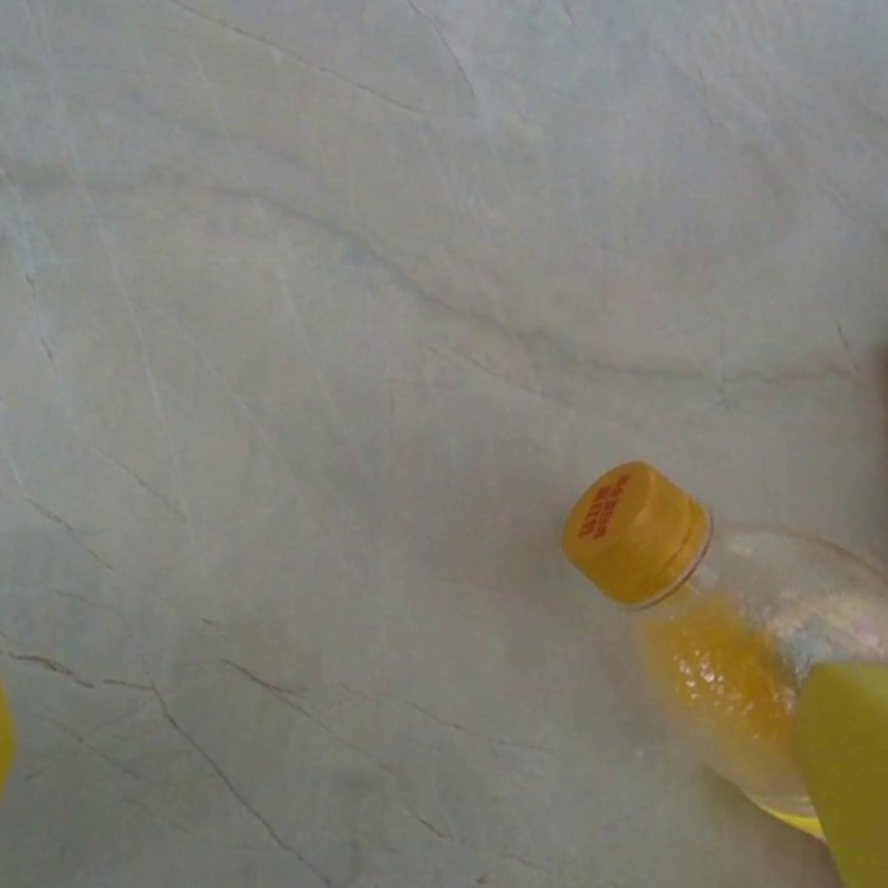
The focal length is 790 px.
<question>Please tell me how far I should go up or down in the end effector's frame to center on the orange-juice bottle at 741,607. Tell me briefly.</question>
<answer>The gripper should go 0.046 meters down.</answer>
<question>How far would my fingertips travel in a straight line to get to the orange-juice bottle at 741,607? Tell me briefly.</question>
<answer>roughly 0.117 meters</answer>
